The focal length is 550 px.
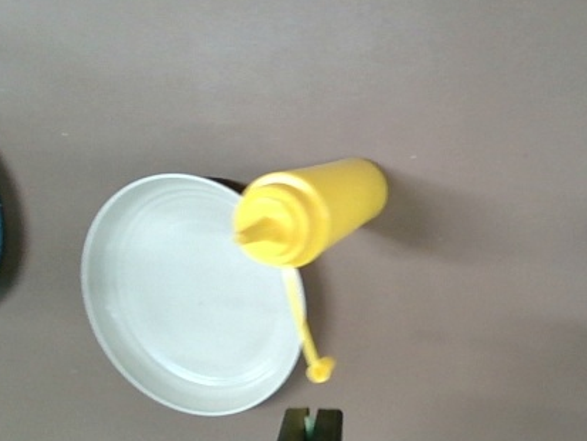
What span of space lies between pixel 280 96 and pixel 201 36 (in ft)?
0.254

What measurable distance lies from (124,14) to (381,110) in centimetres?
21.9

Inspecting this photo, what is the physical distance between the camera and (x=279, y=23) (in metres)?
0.397

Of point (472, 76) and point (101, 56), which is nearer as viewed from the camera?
point (472, 76)

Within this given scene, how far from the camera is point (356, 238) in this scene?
0.401 meters

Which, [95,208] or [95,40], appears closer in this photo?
[95,40]

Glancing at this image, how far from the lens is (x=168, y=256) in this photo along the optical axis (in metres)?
0.463

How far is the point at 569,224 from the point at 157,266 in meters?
0.320

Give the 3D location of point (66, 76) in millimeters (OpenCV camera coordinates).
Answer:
(-186, -118, 479)

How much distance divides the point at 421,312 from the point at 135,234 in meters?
0.239

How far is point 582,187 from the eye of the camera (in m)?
0.333

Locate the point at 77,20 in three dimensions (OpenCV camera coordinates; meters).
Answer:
(-0.171, -0.159, 0.464)

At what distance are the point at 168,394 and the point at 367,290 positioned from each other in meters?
0.196

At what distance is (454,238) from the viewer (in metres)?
0.371

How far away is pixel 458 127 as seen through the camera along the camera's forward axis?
1.176 ft

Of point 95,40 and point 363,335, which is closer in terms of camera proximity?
point 363,335

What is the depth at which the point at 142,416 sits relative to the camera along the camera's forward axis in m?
0.517

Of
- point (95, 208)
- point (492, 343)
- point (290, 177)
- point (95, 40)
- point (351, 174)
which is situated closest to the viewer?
point (290, 177)

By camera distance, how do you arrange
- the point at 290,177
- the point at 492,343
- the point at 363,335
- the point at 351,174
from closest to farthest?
1. the point at 290,177
2. the point at 351,174
3. the point at 492,343
4. the point at 363,335

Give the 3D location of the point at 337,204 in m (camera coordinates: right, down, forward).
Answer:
(0.024, -0.008, 0.289)

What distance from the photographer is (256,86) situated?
1.352ft

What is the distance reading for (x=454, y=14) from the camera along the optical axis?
348 millimetres

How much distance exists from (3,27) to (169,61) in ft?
0.541
